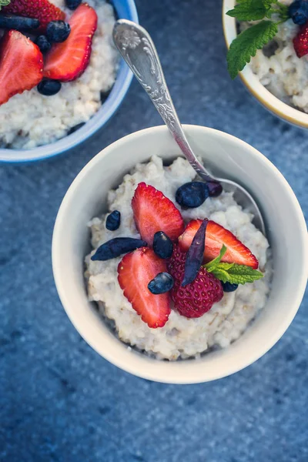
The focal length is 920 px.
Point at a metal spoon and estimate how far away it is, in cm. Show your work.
Location: (164, 104)
Opposite edges: (116, 22), (264, 233)
Size in pixels = √((264 − 116)² + (233 − 22)²) = 258 px
True size ≈ 12.3 cm
Depth = focal length × true size / size in pixels = 920 × 12.3 / 258 = 43.9 cm
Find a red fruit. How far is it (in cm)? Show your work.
Location: (217, 243)
Opposite edges: (185, 229), (258, 262)
Size in pixels = √((258 − 185)² + (262 − 229)²) = 80 px
True size ≈ 3.8 cm
Depth = focal length × true size / size in pixels = 920 × 3.8 / 80 = 43.7 cm
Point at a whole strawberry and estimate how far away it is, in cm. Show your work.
Location: (194, 290)
Opposite edges: (172, 254), (207, 310)
Size in pixels = √((207 − 172)² + (310 − 254)²) = 66 px
True size ≈ 3.1 cm
Depth = focal length × true size / size in pixels = 920 × 3.1 / 66 = 43.2 cm
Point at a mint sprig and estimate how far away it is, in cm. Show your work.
Location: (232, 271)
Opposite edges: (206, 263), (260, 278)
Size in pixels = √((260 − 206)² + (278 − 263)²) = 56 px
True size ≈ 2.6 cm
Depth = focal length × true size / size in pixels = 920 × 2.6 / 56 = 42.7 cm
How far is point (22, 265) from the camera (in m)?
0.535
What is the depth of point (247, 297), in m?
0.465
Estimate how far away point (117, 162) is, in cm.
45.8
